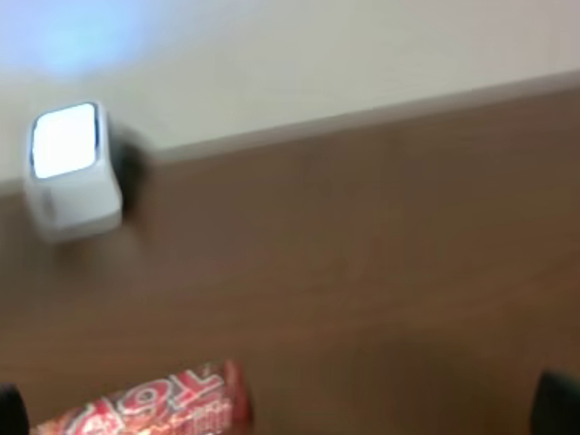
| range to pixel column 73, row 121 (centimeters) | 51 |
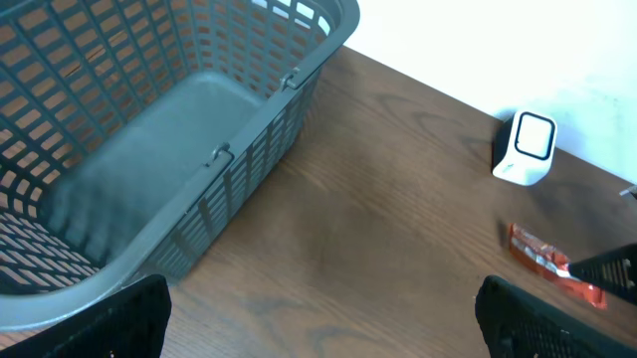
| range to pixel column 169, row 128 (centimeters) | 53 |
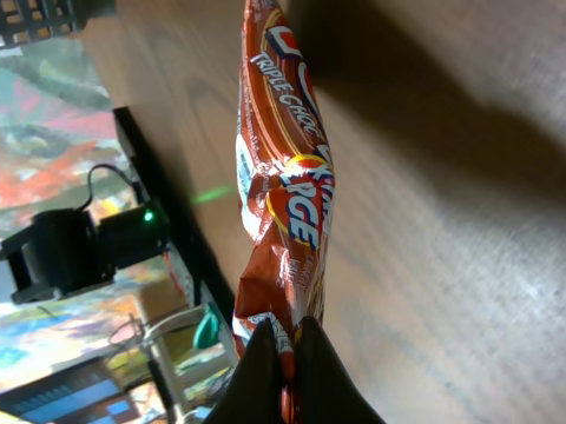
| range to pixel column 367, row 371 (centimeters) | 20 |
